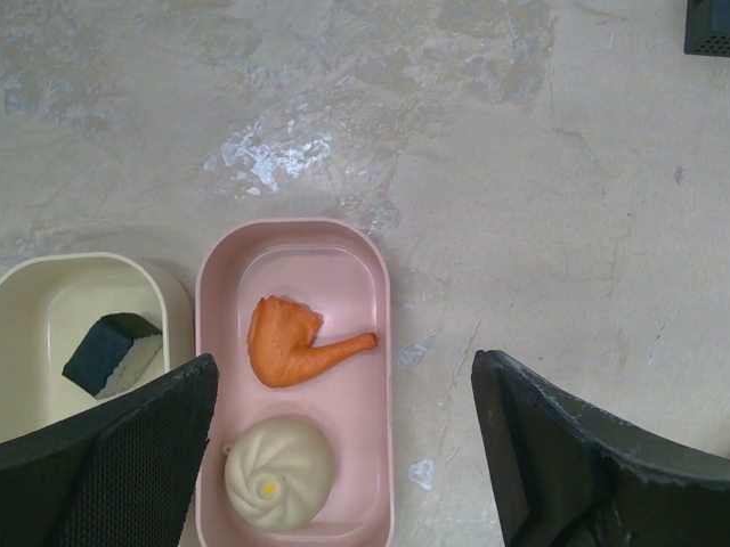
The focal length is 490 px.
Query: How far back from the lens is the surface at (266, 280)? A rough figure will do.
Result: Looks like 29cm.
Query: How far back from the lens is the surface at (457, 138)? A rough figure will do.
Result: Looks like 30cm.
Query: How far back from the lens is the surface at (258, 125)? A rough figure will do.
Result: Looks like 31cm.
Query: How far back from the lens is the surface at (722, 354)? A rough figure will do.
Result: Looks like 28cm.
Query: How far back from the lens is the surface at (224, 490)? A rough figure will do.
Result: Looks like 27cm.
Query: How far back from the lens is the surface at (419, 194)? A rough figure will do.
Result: Looks like 30cm.
